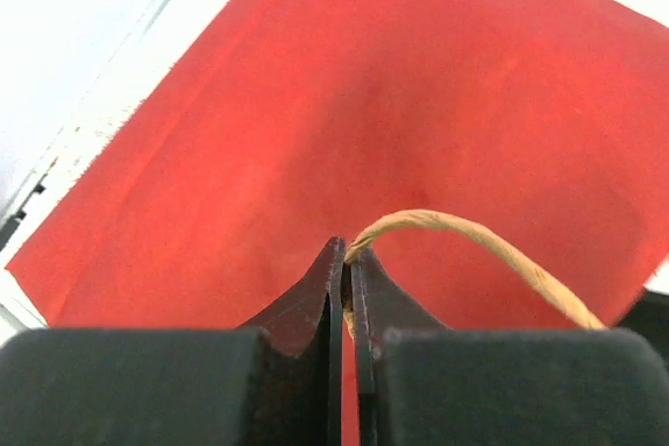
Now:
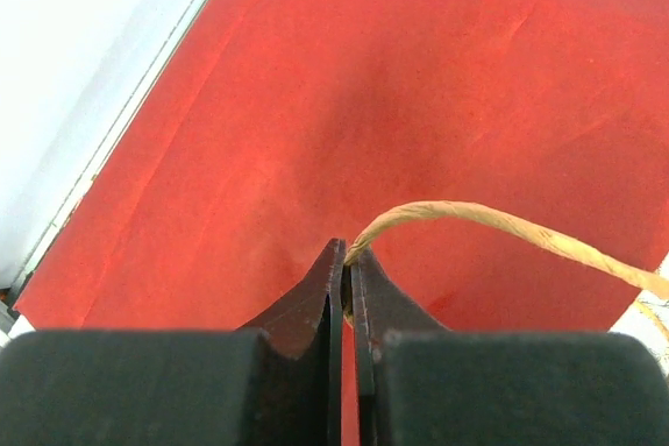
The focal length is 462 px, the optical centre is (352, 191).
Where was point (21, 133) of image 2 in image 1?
[5, 77]
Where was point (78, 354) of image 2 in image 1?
on the gripper
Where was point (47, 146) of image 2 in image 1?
[31, 93]
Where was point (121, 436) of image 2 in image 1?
on the gripper
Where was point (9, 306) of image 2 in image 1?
out of view
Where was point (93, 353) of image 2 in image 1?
on the gripper
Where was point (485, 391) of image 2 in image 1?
on the gripper
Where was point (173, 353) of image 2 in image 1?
on the gripper
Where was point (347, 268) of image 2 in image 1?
on the gripper
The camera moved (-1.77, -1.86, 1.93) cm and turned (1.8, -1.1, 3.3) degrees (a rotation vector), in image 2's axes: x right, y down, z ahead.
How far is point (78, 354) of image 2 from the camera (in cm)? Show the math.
Same point in image 1: it moves with the camera, so can't triangulate
Depth ≈ 3.6 cm
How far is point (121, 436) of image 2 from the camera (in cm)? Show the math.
Same point in image 1: it moves with the camera, so can't triangulate
Depth ≈ 3.2 cm
